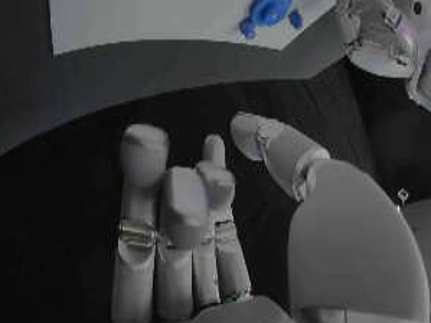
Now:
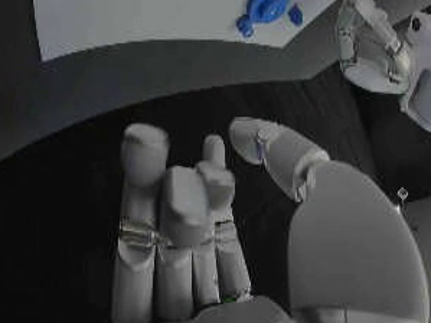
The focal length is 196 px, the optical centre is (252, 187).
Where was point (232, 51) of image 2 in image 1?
[235, 51]
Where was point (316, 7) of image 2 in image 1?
[315, 12]
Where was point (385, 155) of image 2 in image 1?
[385, 155]
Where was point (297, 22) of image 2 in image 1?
[297, 25]
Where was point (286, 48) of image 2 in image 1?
[286, 50]
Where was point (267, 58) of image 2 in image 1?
[268, 58]
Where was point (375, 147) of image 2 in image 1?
[375, 148]
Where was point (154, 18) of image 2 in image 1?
[162, 20]
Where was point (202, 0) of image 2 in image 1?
[207, 4]
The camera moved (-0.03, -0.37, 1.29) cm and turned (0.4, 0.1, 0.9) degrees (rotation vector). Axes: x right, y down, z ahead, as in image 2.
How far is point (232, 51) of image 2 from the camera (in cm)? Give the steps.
Match in image 1: (235, 51)
Lens distortion: too large to triangulate
Depth by eye ≈ 31.2 cm
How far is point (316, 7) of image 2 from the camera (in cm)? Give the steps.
Match in image 1: (315, 12)
Lens distortion: too large to triangulate
Depth by eye ≈ 27.4 cm
